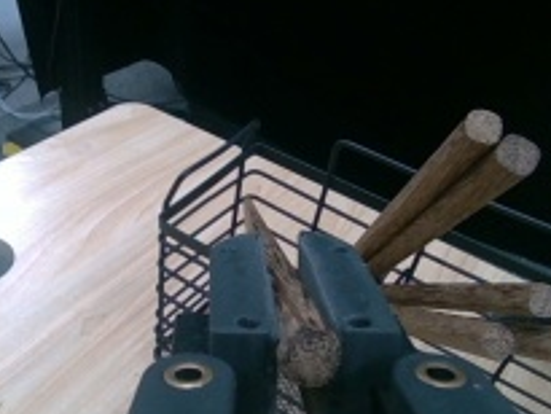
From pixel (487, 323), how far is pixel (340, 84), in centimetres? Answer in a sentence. A straight line from pixel (487, 323) to pixel (340, 84) would be 124.5 cm long.
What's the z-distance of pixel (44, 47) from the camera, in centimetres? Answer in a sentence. The distance from the camera to pixel (44, 47) is 141.3 cm.
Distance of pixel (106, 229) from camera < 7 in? no
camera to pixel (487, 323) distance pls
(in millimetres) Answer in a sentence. The depth of pixel (487, 323) is 127 mm.
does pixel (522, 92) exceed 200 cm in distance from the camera no
